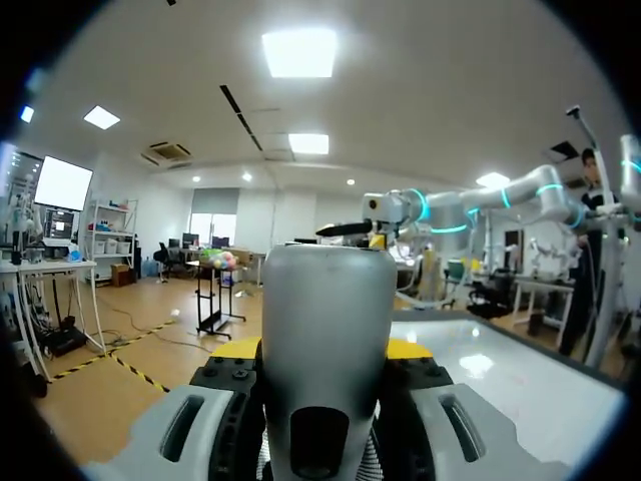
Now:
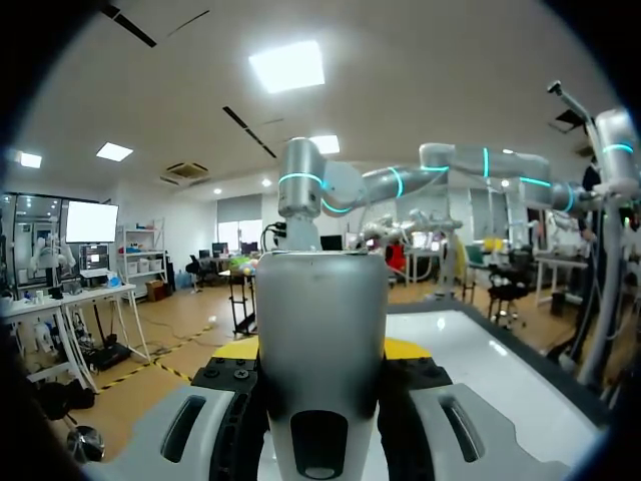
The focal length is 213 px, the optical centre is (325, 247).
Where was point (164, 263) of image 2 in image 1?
[133, 247]
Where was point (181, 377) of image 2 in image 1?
[137, 374]
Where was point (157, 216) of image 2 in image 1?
[132, 196]
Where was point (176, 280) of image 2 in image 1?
[143, 266]
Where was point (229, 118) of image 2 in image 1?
[224, 99]
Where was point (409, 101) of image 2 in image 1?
[410, 111]
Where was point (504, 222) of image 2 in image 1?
[482, 244]
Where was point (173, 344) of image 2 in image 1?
[132, 335]
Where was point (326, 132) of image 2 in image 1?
[318, 131]
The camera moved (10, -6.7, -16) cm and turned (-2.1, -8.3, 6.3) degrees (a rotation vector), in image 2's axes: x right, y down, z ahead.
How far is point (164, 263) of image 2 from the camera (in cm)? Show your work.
Same point in image 1: (133, 247)
Lens distortion: too large to triangulate
Depth by eye ≈ 374.7 cm
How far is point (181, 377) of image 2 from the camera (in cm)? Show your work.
Same point in image 1: (137, 374)
Lens distortion: too large to triangulate
Depth by eye ≈ 117.8 cm
